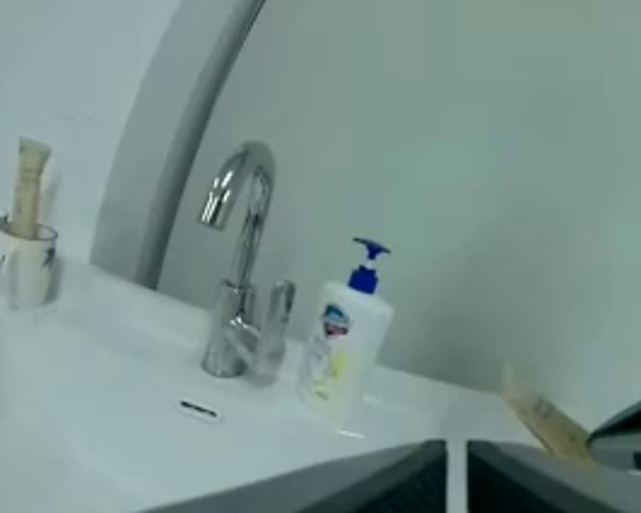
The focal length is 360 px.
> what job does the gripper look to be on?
handling a beige tube
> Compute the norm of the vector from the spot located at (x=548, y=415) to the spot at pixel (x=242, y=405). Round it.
About 0.32 m, straight-line.
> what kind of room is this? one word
bathroom
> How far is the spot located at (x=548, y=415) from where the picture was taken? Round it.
Roughly 0.27 m.
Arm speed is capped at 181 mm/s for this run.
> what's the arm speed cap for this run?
181 mm/s
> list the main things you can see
faucet, pump bottle, cup, beige tubes, sink, mirror, gripper
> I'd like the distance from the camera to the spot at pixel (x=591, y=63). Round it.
Somewhere near 0.51 m.
